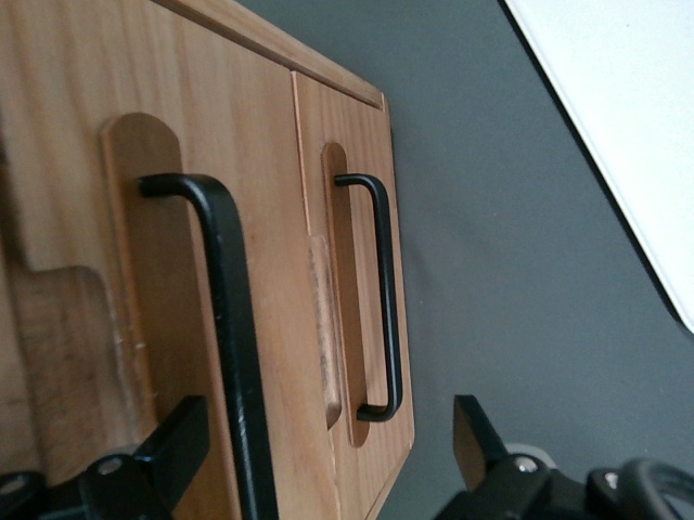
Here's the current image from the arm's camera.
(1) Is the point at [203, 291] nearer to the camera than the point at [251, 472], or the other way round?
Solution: point at [251, 472]
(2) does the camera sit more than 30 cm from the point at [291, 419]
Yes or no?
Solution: No
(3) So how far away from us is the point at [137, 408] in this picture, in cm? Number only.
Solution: 13.0
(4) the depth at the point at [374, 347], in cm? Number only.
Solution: 32.2
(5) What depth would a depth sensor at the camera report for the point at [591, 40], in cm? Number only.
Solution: 31.3
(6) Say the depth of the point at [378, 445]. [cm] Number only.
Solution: 33.1
